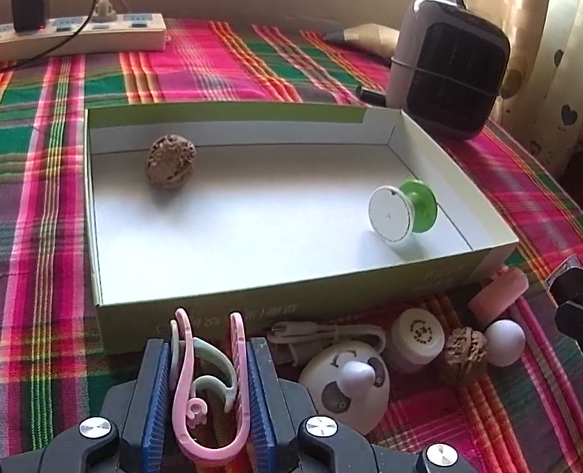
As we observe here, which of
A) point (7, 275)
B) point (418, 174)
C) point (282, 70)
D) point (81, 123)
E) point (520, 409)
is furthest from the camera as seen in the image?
point (282, 70)

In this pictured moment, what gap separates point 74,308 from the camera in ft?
0.506

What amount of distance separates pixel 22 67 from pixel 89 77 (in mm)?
89

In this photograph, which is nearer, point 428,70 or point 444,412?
point 444,412

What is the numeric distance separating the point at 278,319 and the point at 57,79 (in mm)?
300

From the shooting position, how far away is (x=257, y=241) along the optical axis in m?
0.212

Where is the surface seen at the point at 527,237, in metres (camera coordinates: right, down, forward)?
(0.210, -0.001, 0.307)

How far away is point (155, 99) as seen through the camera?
29.6 cm

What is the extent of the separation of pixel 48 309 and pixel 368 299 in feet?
0.490

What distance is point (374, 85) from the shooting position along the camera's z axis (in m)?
0.453

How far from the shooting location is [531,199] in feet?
1.193

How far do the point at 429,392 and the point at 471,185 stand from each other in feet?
0.480

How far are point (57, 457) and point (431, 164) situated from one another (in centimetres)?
29.4

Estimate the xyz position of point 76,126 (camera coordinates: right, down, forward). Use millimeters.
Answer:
(-149, -81, 245)

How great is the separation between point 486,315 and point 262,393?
6.49 inches

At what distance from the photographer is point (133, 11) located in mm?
498

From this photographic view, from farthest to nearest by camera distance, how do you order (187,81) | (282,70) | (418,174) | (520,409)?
(282,70) > (187,81) > (418,174) > (520,409)

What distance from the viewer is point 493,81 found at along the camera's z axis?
0.342 m

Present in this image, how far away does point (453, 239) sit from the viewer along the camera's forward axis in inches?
10.42

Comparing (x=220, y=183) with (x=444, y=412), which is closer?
(x=444, y=412)

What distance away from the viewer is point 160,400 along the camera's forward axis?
89 millimetres

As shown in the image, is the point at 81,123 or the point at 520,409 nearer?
the point at 520,409

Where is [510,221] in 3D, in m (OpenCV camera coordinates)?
(0.196, -0.014, 0.315)
